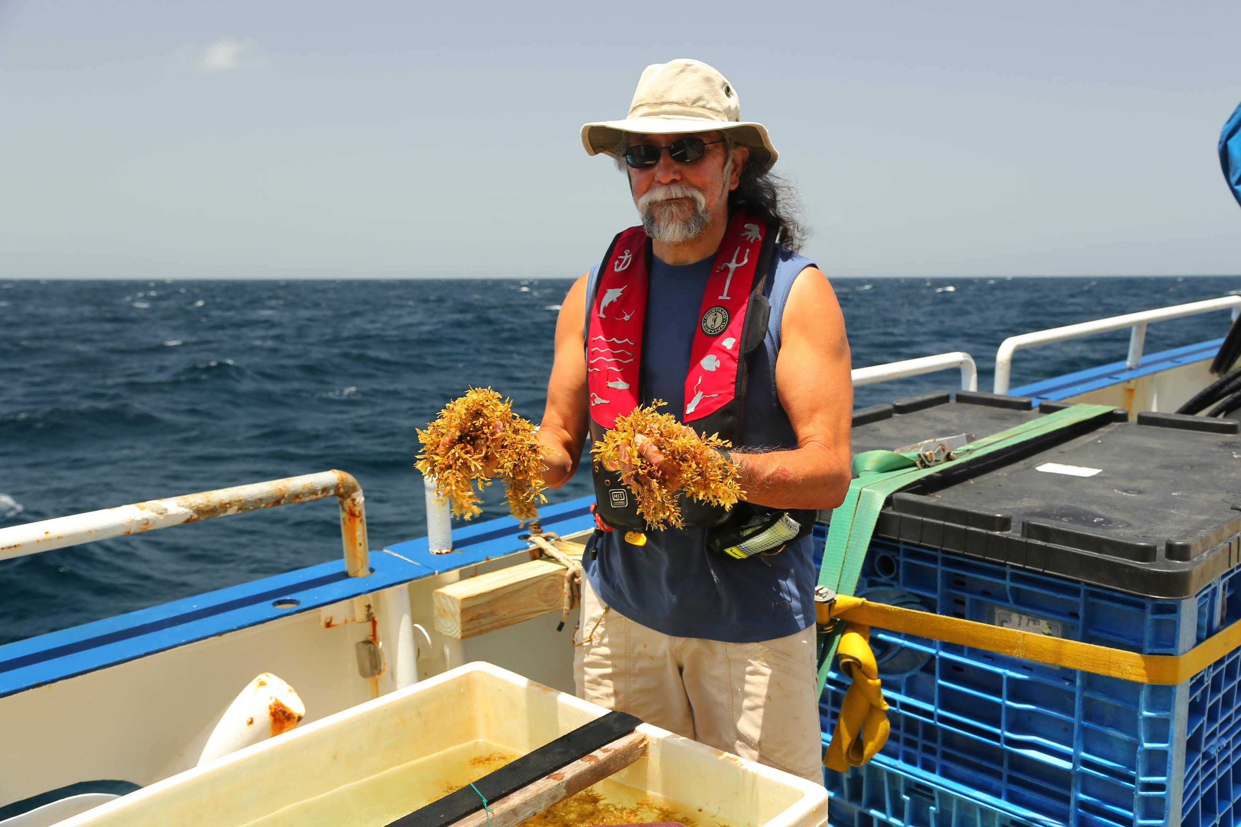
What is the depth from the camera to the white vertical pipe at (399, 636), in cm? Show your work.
Opposite edges: (392, 586), (405, 687)
True size across the view ≈ 29.4 cm
Apparent size = √((405 - 392)² + (687 - 586)²) = 102 px
Focal length ≈ 980 px
Distance from the camera = focal length × true size / apparent size = 980 × 29.4 / 102 = 282.5 cm
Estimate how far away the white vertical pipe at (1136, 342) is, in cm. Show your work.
Opposite edges: (1139, 322), (1133, 368)
True size across the view ≈ 27.3 cm
Apparent size = √((1139 - 1133)² + (368 - 322)²) = 46 px
Distance from the camera = focal length × true size / apparent size = 980 × 27.3 / 46 = 581.6 cm
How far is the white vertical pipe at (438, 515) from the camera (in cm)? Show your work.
Opposite edges: (431, 478), (436, 554)
True size across the view ≈ 22.8 cm
Apparent size = √((436 - 431)² + (554 - 478)²) = 76 px
Distance from the camera = focal length × true size / apparent size = 980 × 22.8 / 76 = 294.0 cm
